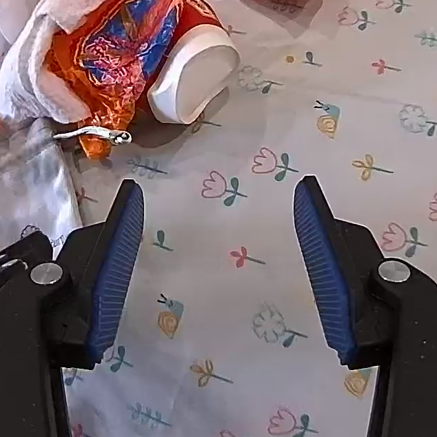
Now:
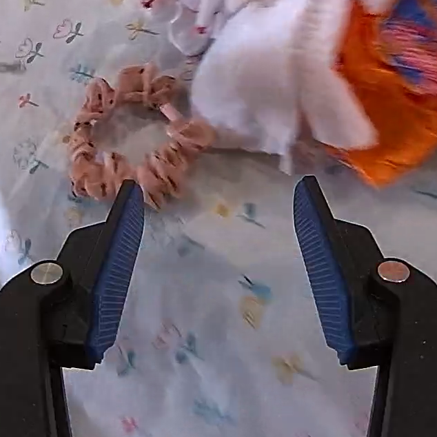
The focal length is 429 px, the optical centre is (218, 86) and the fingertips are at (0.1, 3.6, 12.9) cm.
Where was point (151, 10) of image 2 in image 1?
out of view
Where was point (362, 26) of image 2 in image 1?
[73, 43]
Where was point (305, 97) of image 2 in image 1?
[36, 95]
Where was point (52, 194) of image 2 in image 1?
out of view
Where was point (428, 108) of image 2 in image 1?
[109, 95]
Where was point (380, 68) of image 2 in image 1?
[78, 70]
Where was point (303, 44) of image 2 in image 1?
[26, 59]
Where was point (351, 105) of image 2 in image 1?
[69, 99]
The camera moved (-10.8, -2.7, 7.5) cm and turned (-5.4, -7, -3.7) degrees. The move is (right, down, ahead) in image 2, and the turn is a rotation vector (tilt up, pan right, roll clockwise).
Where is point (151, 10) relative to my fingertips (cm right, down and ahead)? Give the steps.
Same point in image 1: out of view, so can't triangulate
Estimated depth ≈ 21.7 cm
Right of the camera = (x − centre x) × depth ÷ focal length = (151 − 218) × 21.7 ÷ 429 = -3.4 cm
Down from the camera = (y − centre y) × depth ÷ focal length = (10 − 86) × 21.7 ÷ 429 = -3.8 cm
Offset = (right, down, depth) − fingertips = (-3.4, -3.8, 21.7) − (0.1, 3.6, 12.9) = (-3.5, -7.4, 8.8) cm
Would closing now pinch that exact spot? no
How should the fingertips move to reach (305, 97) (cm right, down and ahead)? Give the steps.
Same point in image 1: (36, 95)
Lens distortion: too large to triangulate
Estimated depth ≈ 15.5 cm
Right of the camera = (x − centre x) × depth ÷ focal length = (305 − 218) × 15.5 ÷ 429 = 3.1 cm
Down from the camera = (y − centre y) × depth ÷ focal length = (97 − 86) × 15.5 ÷ 429 = 0.4 cm
Offset = (right, down, depth) − fingertips = (3.1, 0.4, 15.5) − (0.1, 3.6, 12.9) = (3.0, -3.2, 2.6) cm
Would closing now pinch that exact spot? no
